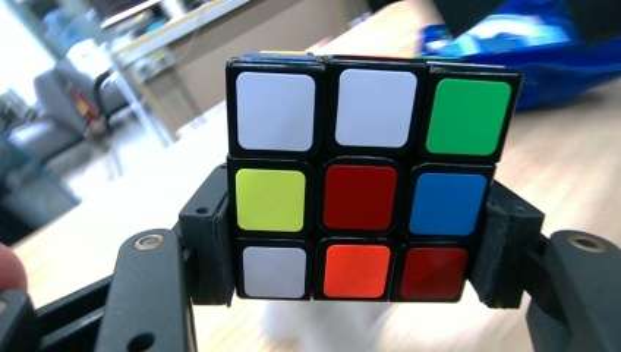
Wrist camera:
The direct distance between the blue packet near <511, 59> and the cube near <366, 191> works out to 21.1 cm.
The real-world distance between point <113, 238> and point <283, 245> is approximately 32.0 cm.
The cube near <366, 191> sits 7.7 cm from the camera.
